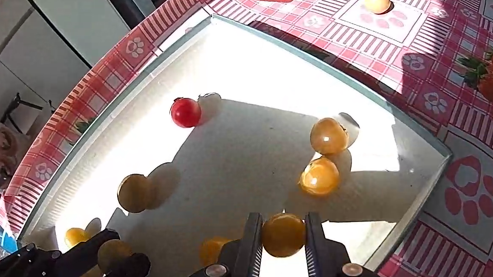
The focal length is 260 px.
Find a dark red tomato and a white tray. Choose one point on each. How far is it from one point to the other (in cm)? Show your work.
Dark red tomato: pixel (185, 112), depth ~ 17.2 cm
White tray: pixel (235, 165), depth ~ 16.6 cm
Gap in the image plane ~ 5.2 cm
Depth gap = 17.2 - 16.6 = 0.6 cm
Total distance = sqrt(gap in the image plane**2 + depth gap**2) = sqrt(5.2**2 + 0.6**2) = 5.2 cm
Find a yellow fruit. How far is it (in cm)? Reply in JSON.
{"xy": [284, 230], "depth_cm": 11.4}
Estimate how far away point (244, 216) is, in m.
0.151
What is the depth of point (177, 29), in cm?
22.0
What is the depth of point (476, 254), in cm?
11.6
